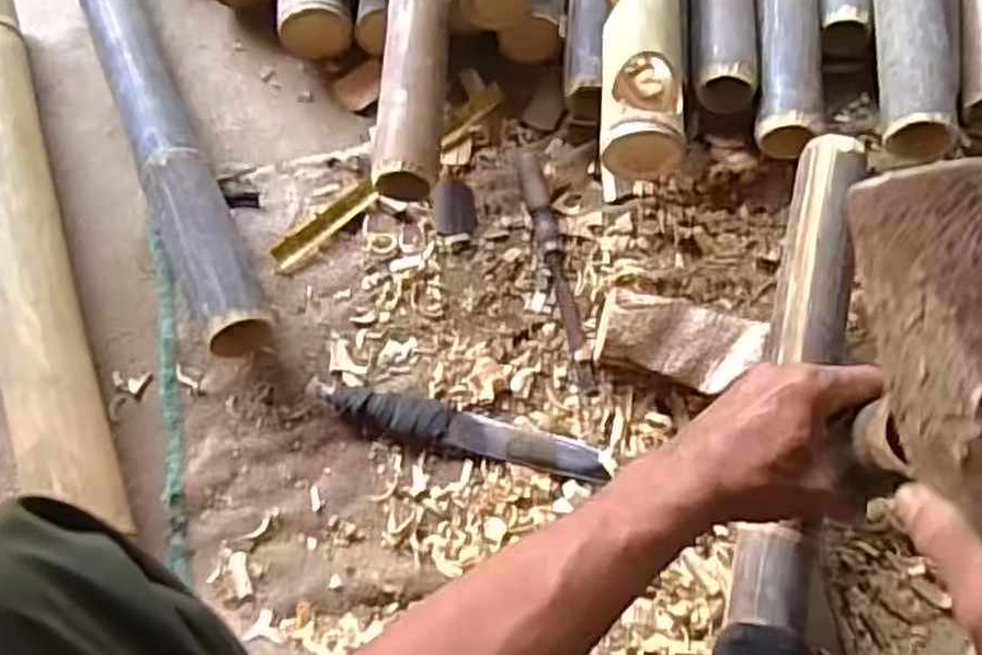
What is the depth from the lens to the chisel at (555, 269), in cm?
77.5
